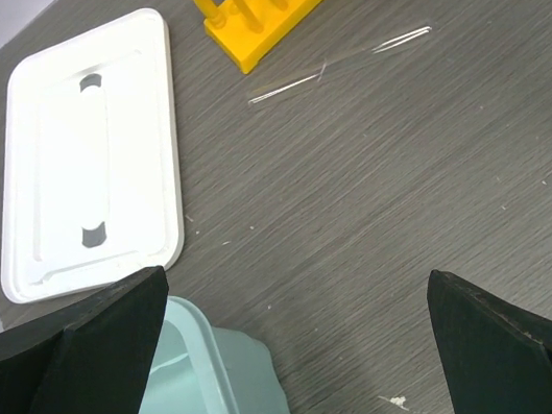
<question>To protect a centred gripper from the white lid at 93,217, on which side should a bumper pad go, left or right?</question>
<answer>left</answer>
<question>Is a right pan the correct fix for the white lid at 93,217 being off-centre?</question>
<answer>no</answer>
